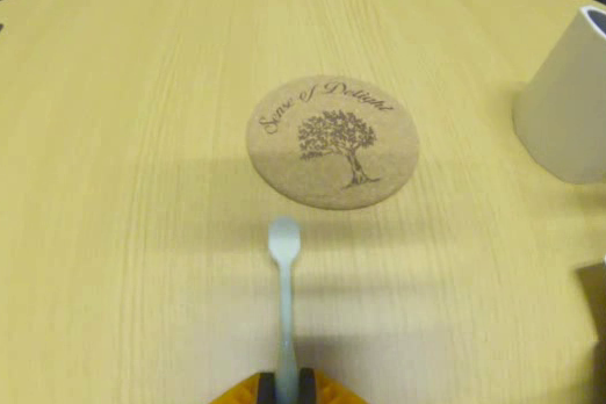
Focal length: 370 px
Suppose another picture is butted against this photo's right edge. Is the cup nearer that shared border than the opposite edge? Yes
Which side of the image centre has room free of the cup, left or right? Left
